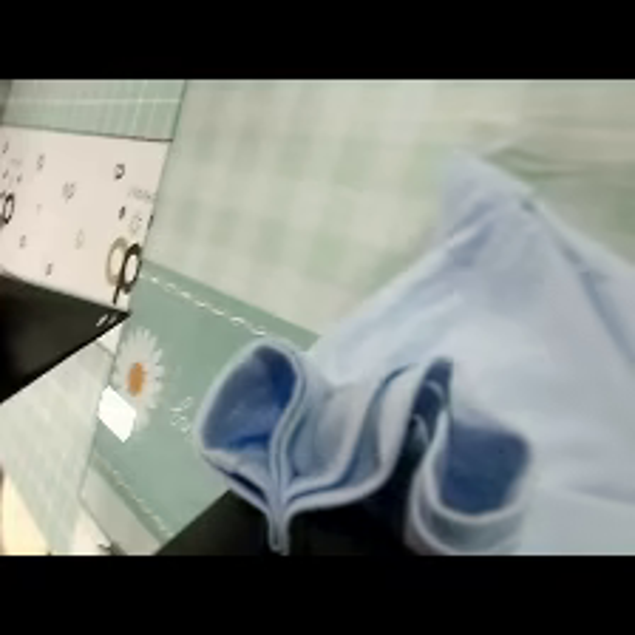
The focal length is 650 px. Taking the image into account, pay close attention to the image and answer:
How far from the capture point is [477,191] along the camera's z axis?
0.39 m

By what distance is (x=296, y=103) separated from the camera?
1.842 ft

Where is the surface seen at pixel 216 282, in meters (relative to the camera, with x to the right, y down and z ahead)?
(-0.057, -0.068, 0.624)

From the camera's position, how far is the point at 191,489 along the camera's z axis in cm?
61.7

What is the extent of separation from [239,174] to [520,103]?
29.0cm

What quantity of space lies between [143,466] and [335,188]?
1.204 ft

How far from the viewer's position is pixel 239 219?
23.83 inches

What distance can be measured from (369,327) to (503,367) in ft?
0.34

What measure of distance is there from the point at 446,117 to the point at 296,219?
5.93 inches

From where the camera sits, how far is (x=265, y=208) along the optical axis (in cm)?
57.7

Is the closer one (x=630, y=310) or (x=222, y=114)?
(x=630, y=310)

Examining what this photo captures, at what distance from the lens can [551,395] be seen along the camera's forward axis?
339mm

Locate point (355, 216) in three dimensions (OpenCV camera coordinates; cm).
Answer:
(6.0, -10.2, 48.6)

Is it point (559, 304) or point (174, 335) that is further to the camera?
point (174, 335)

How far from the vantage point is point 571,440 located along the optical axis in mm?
328

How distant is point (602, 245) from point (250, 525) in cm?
27.6

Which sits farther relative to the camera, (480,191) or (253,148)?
(253,148)

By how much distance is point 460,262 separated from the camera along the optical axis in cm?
39.5

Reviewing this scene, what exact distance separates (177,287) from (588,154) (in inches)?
16.94

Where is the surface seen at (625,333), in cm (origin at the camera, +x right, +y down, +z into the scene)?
(17.1, -1.0, 31.8)

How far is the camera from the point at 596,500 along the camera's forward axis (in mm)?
320
